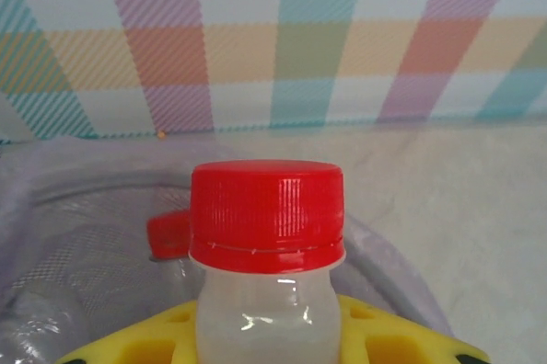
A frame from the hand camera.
Query: Relative to the camera, is the bin located at (58, 236) closer or farther than the milky plastic bottle located at (265, 327)?
A) closer B) farther
Result: B
Query: State whether the bin located at (58, 236) appears to the right or left of the fingertips in the image.
A) left B) right
Result: A
Query: Which horizontal direction does the milky plastic bottle located at (265, 327) take toward the bin located at (58, 236) in this image, right or left?
A) left B) right
Result: A
